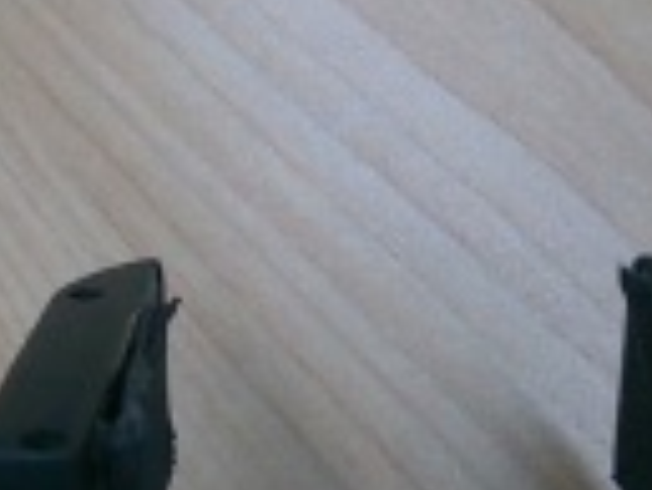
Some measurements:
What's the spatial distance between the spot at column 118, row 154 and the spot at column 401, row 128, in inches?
1.4 in.
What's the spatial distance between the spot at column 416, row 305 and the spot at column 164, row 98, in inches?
1.7 in.
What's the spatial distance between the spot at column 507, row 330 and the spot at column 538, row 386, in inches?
0.3 in.
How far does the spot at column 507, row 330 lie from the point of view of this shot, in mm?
127 mm.
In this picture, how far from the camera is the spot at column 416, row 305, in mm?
128 mm.
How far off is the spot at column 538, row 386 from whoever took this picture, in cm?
12.4 cm.
